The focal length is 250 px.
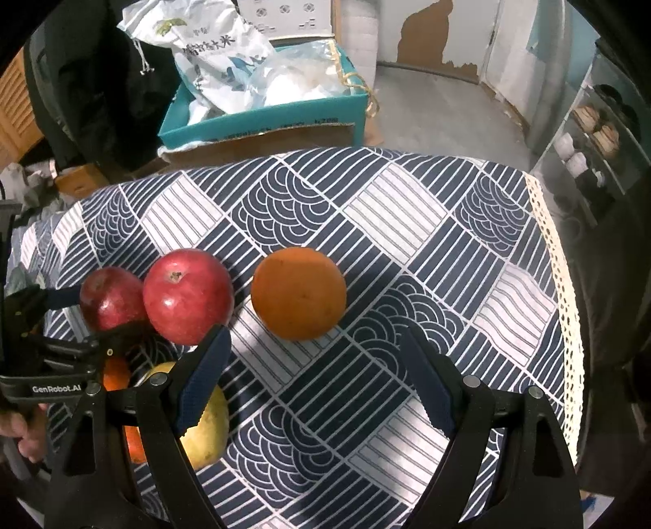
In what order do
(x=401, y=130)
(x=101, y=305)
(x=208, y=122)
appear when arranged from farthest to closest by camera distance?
(x=401, y=130) > (x=208, y=122) > (x=101, y=305)

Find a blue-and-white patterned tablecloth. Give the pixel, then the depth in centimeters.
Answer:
[407,228], 20.7 centimeters

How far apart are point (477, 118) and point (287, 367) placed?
4.322 feet

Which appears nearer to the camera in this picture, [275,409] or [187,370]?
[187,370]

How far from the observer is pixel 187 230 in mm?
219

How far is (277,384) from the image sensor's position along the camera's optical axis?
0.171 metres

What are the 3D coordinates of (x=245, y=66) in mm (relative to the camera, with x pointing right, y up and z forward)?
(-124, 350, 333)

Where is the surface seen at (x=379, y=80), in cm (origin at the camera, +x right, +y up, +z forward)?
(33.2, 93.5, 100.4)

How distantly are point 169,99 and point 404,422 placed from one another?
2.182 feet

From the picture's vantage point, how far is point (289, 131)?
0.363 meters

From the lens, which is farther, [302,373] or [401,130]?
[401,130]

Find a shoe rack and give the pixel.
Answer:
[590,134]

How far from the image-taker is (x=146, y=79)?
0.334m

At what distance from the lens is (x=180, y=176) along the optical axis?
22.3 cm

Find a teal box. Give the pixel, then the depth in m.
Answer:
(261, 122), 0.338 m

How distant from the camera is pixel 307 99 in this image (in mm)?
343

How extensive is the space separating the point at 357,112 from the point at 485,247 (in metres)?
0.285

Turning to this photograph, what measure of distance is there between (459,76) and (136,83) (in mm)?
1642

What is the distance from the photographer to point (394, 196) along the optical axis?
211 millimetres

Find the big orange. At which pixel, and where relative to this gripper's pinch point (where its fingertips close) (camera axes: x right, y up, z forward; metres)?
(299,293), offset (-0.010, 0.019, 0.019)

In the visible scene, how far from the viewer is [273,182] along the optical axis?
218 mm
